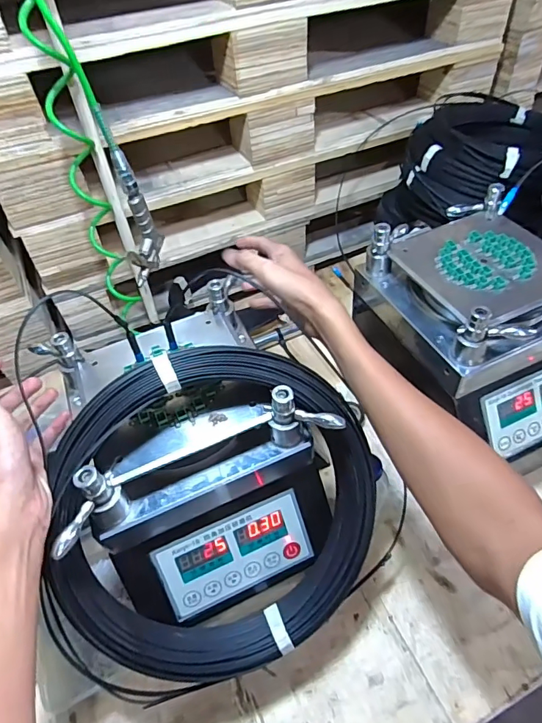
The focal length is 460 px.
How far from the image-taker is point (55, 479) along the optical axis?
37.3 centimetres

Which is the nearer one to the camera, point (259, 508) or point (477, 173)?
point (259, 508)

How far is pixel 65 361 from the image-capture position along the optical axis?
489mm

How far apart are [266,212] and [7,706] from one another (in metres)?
0.87

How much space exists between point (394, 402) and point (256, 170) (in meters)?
0.66

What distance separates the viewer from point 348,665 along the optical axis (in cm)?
52.0

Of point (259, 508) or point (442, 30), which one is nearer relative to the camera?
point (259, 508)

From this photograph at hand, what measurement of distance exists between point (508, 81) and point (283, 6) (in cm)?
57.2

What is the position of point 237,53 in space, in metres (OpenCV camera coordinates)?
(-0.054, -0.504, 0.746)

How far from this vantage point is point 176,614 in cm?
45.8

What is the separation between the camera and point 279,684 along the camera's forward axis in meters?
0.52

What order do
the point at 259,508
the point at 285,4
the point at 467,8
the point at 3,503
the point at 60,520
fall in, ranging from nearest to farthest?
1. the point at 3,503
2. the point at 60,520
3. the point at 259,508
4. the point at 285,4
5. the point at 467,8

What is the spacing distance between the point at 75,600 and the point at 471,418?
0.44m

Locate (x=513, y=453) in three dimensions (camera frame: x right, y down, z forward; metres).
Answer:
(0.292, 0.111, 0.549)

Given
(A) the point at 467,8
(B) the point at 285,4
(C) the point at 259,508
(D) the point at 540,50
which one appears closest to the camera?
(C) the point at 259,508

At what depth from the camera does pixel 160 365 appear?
15.44 inches

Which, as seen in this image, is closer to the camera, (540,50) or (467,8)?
(467,8)

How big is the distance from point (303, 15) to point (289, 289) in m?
0.58

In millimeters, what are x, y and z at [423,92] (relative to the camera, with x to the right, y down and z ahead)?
(343, -606, 1026)

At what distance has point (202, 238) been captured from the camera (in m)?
0.96

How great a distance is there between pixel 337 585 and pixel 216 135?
0.89m

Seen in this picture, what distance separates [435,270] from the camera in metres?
0.54

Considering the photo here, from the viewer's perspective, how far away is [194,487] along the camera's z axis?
16.60 inches
